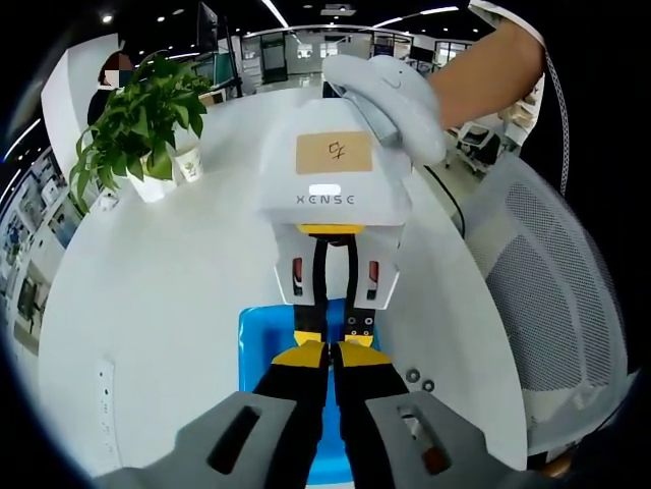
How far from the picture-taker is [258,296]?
0.819 feet

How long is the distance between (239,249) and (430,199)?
0.341m

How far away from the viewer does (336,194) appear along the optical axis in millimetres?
69

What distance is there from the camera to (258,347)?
19.4 centimetres

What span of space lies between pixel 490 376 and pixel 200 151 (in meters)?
0.853

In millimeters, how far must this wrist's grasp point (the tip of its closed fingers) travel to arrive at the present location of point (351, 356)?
25

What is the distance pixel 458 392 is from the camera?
0.541 feet

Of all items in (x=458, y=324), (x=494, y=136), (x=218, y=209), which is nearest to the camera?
(x=458, y=324)

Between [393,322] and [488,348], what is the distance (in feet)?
0.451

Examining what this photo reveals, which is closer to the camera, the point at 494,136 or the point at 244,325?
the point at 244,325

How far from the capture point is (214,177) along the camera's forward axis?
431 mm

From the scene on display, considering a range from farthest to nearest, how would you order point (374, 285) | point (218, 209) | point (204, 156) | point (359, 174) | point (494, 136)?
point (494, 136), point (204, 156), point (218, 209), point (374, 285), point (359, 174)

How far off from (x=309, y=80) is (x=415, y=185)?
204.21 inches

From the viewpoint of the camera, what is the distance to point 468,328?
21.2cm

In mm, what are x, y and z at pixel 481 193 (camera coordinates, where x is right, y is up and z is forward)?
(248, 87, 280)

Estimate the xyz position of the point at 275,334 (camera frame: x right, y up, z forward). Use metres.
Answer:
(-0.060, -0.097, 0.216)

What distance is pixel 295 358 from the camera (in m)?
0.088

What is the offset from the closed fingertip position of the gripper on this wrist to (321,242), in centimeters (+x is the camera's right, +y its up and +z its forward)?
(-0.9, 6.1, 3.0)

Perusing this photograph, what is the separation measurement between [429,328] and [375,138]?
0.225m

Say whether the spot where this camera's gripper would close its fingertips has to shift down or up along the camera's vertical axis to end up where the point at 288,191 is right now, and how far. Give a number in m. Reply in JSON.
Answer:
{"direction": "up", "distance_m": 0.077}

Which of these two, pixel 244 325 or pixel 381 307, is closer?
pixel 381 307

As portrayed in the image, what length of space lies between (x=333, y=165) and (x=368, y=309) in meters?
0.105

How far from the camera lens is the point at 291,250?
0.144 metres

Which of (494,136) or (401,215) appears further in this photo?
(494,136)

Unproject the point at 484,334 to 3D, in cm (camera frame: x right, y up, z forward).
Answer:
(19.6, -11.2, 20.3)

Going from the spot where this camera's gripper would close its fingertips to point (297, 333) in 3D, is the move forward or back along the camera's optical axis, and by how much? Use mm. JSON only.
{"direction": "forward", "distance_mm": 34}

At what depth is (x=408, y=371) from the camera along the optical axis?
0.189m
